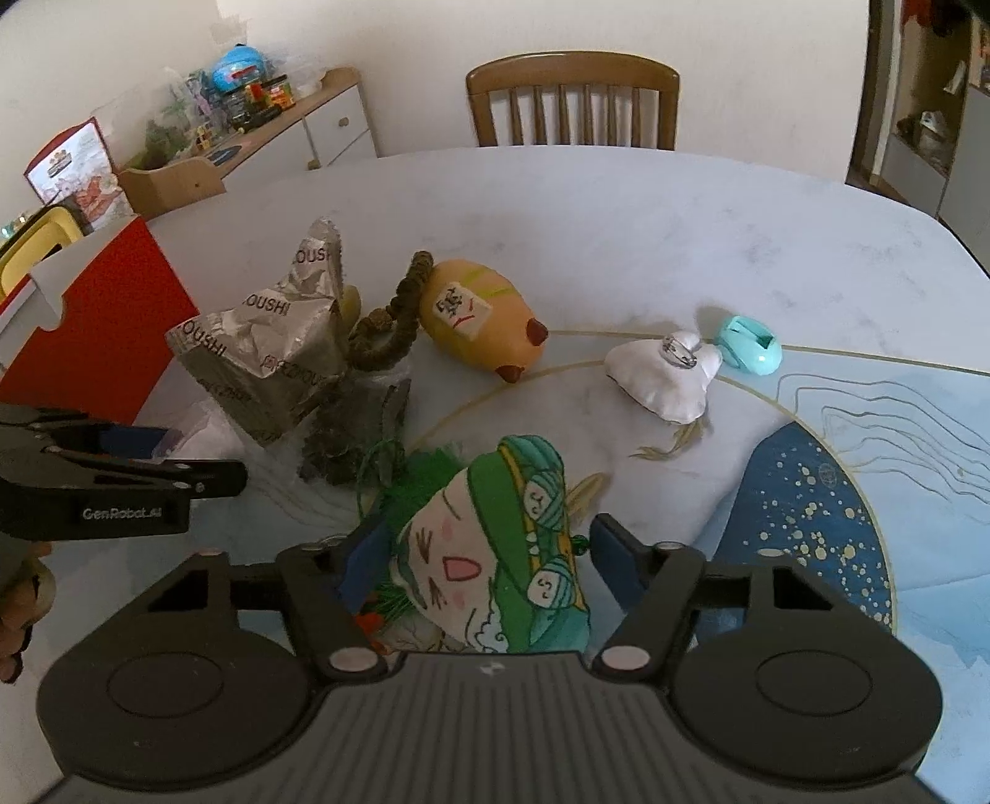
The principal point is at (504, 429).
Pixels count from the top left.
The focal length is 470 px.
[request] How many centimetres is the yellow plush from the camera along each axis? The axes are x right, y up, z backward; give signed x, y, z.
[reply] [-0.8, 4.7, -21.0]
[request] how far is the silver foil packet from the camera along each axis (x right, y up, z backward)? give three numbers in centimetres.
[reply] [-9.6, 2.5, -18.2]
